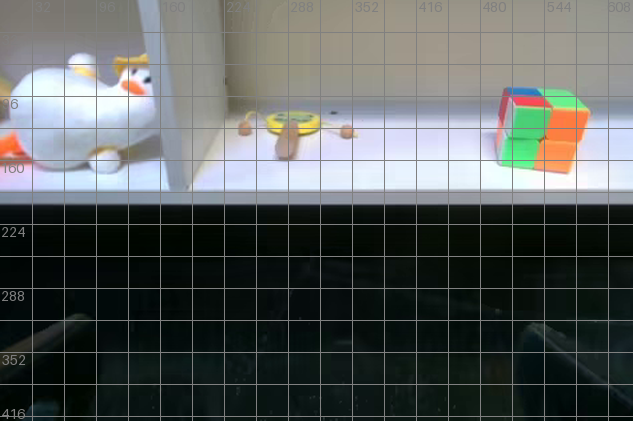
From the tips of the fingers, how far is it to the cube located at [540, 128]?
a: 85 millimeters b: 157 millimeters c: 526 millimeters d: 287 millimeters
d
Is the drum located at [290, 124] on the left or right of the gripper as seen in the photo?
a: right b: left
b
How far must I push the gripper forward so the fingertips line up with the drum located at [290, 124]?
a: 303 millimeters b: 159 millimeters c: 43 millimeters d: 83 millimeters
a
